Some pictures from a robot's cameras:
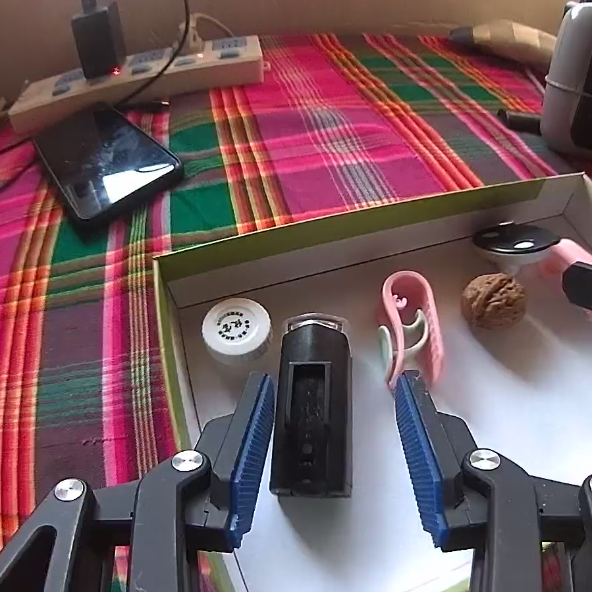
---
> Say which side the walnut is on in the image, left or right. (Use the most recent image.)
right
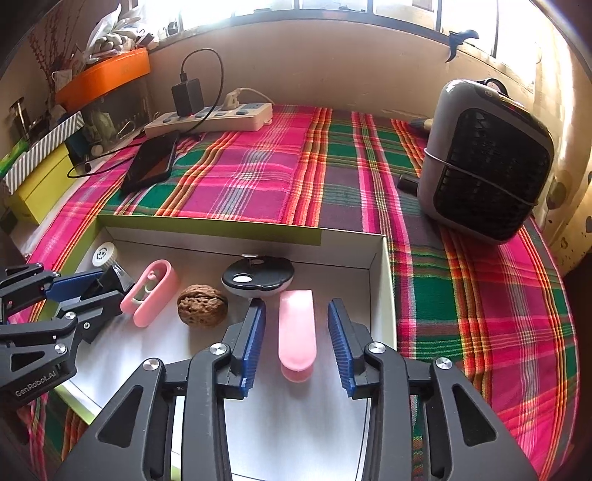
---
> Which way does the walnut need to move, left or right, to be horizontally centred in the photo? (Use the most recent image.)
right
